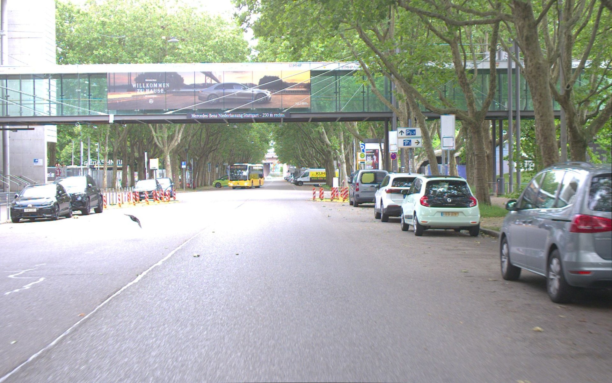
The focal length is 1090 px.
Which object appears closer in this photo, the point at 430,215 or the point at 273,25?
the point at 430,215

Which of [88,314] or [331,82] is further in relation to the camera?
[331,82]

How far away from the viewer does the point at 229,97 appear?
6423cm

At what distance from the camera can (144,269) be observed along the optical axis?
17555mm

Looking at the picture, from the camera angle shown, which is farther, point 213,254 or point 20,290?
point 213,254

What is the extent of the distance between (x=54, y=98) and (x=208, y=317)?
54227mm

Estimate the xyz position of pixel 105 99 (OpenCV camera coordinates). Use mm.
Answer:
(-11797, -5197, 64727)

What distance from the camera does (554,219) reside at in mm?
13909

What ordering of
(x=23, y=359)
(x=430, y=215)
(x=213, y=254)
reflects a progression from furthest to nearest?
(x=430, y=215) → (x=213, y=254) → (x=23, y=359)

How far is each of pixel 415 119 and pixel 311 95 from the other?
915 centimetres

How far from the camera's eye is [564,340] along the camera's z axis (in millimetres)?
10442

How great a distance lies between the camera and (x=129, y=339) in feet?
33.0

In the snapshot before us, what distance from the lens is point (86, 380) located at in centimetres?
809

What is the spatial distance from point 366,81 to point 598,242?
4771 cm

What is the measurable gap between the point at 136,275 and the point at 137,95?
49040mm

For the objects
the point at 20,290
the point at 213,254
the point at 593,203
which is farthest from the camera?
the point at 213,254

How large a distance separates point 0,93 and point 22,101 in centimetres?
454

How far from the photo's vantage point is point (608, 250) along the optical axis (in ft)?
40.8

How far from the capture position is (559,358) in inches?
367

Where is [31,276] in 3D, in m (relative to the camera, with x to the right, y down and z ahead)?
(-4.18, 1.35, 16.75)

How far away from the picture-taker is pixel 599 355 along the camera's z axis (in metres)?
9.57

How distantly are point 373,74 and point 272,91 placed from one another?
24.2 ft

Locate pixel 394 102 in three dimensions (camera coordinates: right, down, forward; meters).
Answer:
(4.79, -4.47, 57.77)
